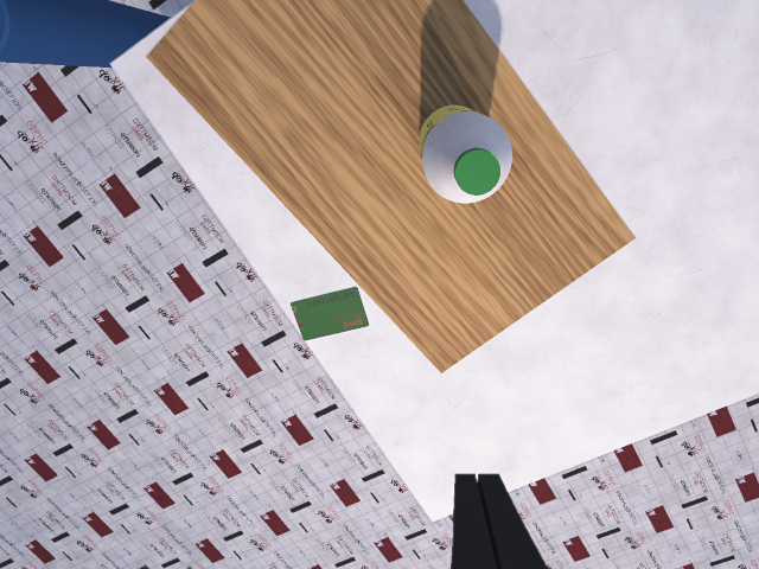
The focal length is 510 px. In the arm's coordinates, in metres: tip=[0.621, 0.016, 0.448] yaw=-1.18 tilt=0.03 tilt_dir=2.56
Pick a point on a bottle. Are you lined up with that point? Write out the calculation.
Bottle: at (471, 162)
Spot straight below the gripper: (420, 158)
Gap right in the picture ≈ 0.028 m
Gap up in the picture ≈ 0.025 m
Picture right, in the arm's axes = (cos(yaw), sin(yaw)) = (cos(-1.18), sin(-1.18)) = (0.381, -0.925)
Picture up, in the arm's axes = (-sin(yaw), cos(yaw)) = (0.925, 0.381)
Move = gap right * picture right + gap up * picture up = 0.028 * (0.381, -0.925) + 0.025 * (0.925, 0.381) = (0.034, -0.016) m
Target = tip + move = (0.621, 0.016) + (0.034, -0.016) = (0.655, 0.000) m
Length of the move = sqrt(0.034^2 + (-0.016)^2) = 0.038 m
Lined up (within 0.02 m)? 0.038 >= 0.02, so no
